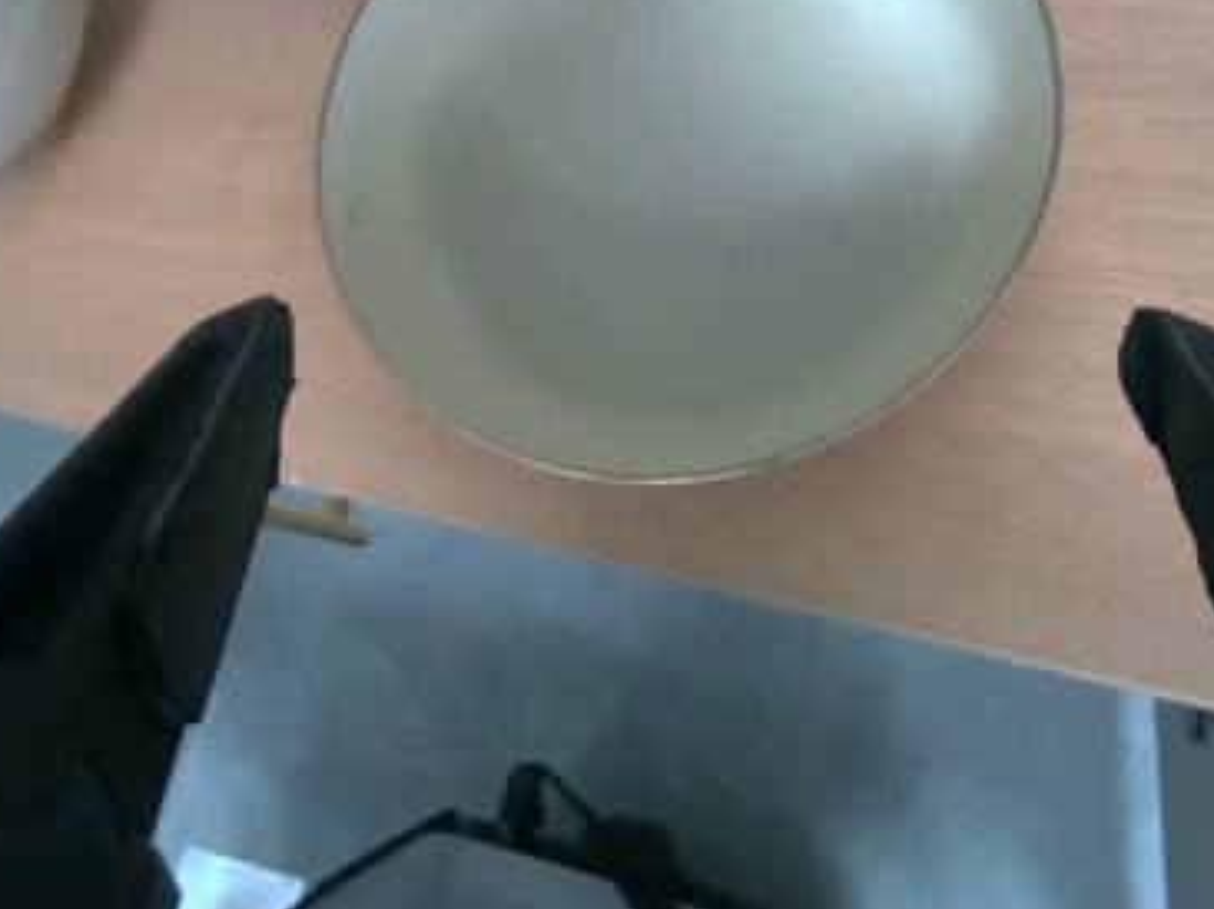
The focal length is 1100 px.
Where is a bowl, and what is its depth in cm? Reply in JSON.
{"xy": [691, 134], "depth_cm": 21.6}
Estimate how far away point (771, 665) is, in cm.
93.6
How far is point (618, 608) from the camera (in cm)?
97.4
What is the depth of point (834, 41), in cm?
21.5
